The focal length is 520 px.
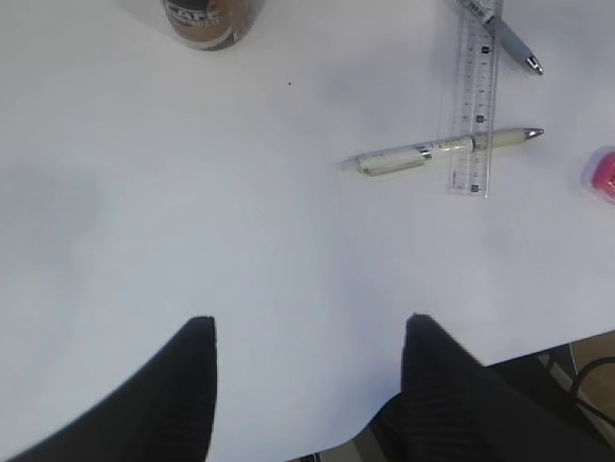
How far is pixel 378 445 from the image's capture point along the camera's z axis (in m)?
0.77

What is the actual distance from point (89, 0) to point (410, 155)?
250 millimetres

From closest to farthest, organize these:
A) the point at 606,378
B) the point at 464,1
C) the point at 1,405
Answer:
the point at 1,405 < the point at 464,1 < the point at 606,378

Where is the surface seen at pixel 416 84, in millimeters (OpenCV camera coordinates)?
(79, -107, 378)

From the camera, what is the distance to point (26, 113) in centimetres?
35.7

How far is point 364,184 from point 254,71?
113mm

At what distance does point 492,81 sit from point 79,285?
325 millimetres

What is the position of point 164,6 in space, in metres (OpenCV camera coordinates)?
(-0.087, -0.137, 0.315)

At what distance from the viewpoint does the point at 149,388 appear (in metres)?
0.09

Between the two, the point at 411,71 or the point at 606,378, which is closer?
the point at 411,71

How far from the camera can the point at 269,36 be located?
37.1 centimetres

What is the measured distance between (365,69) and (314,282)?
0.16 m

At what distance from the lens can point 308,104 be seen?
0.37m

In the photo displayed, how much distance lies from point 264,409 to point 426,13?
12.04 inches

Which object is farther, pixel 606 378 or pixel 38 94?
pixel 606 378

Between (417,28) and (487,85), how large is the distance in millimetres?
66

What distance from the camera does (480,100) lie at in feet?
1.24

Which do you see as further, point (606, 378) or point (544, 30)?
point (606, 378)

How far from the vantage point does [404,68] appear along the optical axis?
378 mm

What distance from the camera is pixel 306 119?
1.219 feet

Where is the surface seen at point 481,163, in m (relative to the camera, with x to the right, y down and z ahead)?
(0.125, -0.049, 0.377)

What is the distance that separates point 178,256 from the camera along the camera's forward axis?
1.189 feet

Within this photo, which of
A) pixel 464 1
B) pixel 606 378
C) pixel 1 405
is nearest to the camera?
pixel 1 405
